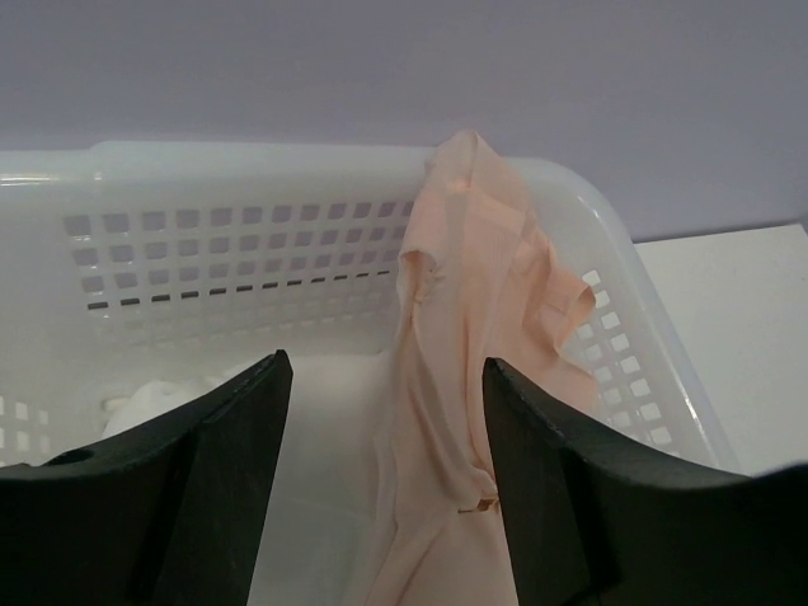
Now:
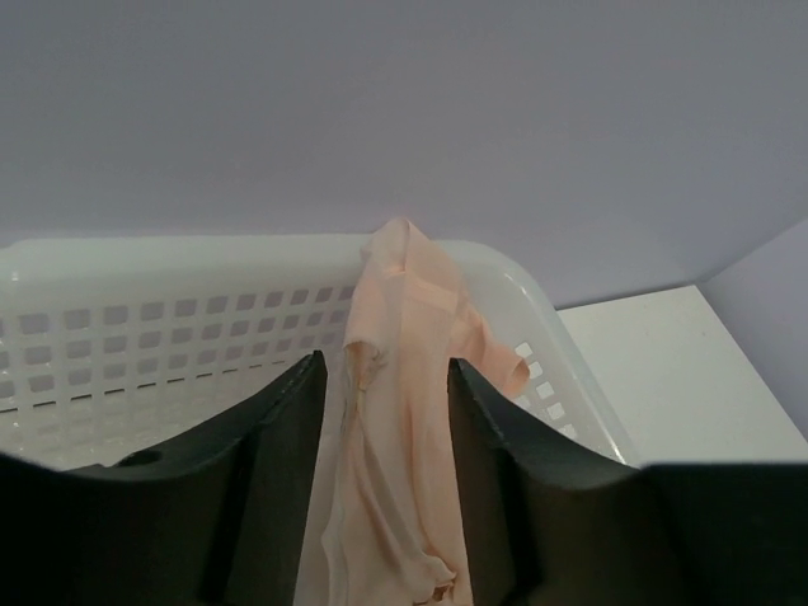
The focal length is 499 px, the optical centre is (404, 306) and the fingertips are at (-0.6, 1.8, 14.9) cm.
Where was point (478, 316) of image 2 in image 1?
[545, 240]
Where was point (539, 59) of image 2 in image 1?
out of view
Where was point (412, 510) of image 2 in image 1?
[463, 422]
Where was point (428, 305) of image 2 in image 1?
[493, 224]
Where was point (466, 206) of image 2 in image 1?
[542, 122]
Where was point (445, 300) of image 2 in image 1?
[511, 220]
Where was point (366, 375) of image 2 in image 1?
[423, 286]
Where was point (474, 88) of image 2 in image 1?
out of view
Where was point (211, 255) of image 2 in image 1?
[276, 164]
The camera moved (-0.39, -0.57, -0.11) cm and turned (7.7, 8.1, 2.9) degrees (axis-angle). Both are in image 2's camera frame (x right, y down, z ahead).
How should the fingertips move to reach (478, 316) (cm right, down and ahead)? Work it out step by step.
Same point in image 1: (545, 240)
Lens distortion: small
Corrected for the turn = (545, 240) rotated by (-7.7, -8.1, -2.9) degrees = (469, 303)
Shift in y = 303 − 316 = -13 px
Pixels from centre = 303 − 306 = -3 px
Depth = (focal length × move down − pixels from centre × move ahead) / shift = (499 × (-0.57) − (-3) × (-0.11)) / (-13) = (-284.43 − 0.33) / (-13) = -284.76 / (-13) = 21.9 cm
Right of the camera = (x − centre x) × depth / focal length = (478 − 404) × 21.9 / 499 = 3.2 cm
Down from the camera = (y − centre y) × depth / focal length = (316 − 306) × 21.9 / 499 = 0.4 cm
Offset = (right, down, depth) − fingertips = (3.2, 0.4, 21.9) − (-0.6, 1.8, 14.9) = (3.8, -1.4, 7.0) cm
Between the fingers? no
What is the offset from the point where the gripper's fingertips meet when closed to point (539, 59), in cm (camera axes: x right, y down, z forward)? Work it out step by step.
Same point in image 1: out of view, so can't triangulate
Estimated depth ≈ 15.5 cm
Right of the camera = (x − centre x) × depth / focal length = (539 − 404) × 15.5 / 499 = 4.2 cm
Down from the camera = (y − centre y) × depth / focal length = (59 − 306) × 15.5 / 499 = -7.7 cm
Offset = (right, down, depth) − fingertips = (4.2, -7.7, 15.5) − (-0.6, 1.8, 14.9) = (4.8, -9.5, 0.6) cm
Between the fingers? no
